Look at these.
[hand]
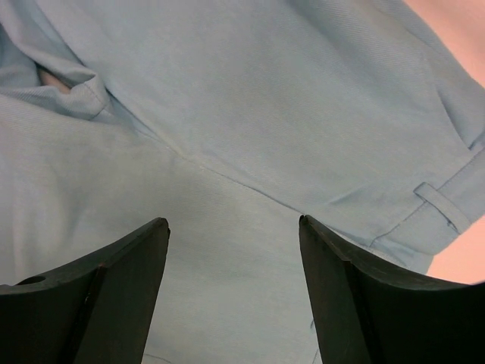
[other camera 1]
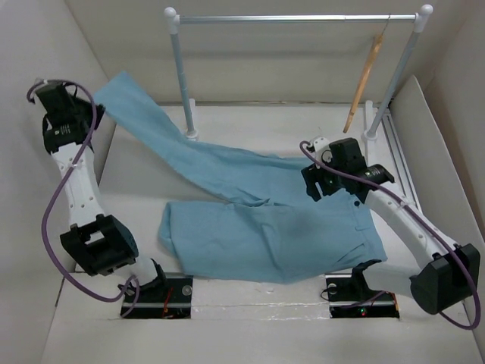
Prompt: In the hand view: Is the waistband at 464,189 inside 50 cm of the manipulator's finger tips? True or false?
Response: True

